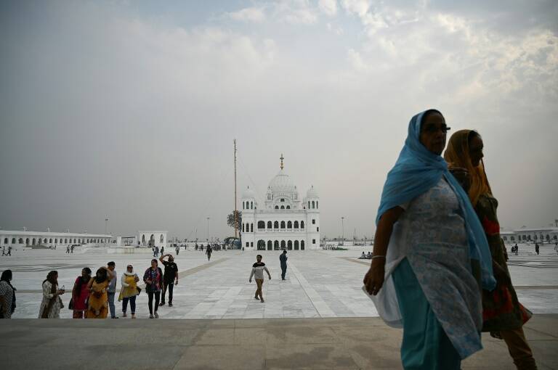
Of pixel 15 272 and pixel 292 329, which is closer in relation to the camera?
pixel 292 329

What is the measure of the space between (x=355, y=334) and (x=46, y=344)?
3.07 metres

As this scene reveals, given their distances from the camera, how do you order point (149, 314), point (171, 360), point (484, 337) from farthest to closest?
point (149, 314)
point (484, 337)
point (171, 360)

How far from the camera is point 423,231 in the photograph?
1.99 meters

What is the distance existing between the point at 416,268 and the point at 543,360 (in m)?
2.06

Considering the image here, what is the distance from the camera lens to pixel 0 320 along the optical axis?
4.54 m

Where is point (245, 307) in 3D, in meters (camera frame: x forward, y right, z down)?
(8.60, -0.81, 2.96)

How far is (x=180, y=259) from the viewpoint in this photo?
3062 centimetres

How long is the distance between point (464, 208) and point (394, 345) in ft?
6.40

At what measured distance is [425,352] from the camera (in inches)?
72.8

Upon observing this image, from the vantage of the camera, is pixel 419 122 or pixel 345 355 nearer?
pixel 419 122

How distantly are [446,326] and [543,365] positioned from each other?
182cm

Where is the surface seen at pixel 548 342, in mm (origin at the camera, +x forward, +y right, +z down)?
(3471, 2616, 1532)

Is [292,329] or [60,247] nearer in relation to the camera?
[292,329]

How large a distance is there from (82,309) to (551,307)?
9688 mm

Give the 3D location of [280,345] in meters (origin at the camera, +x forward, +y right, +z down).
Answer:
(3.41, 0.02, 1.53)

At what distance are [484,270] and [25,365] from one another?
3.47 m

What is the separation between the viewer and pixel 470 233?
6.64 feet

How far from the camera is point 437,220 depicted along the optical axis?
199 cm

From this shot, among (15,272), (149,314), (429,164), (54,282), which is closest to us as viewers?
(429,164)

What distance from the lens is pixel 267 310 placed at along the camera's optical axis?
831cm

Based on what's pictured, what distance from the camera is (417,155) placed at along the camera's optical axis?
2143mm

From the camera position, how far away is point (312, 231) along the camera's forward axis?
63.2m
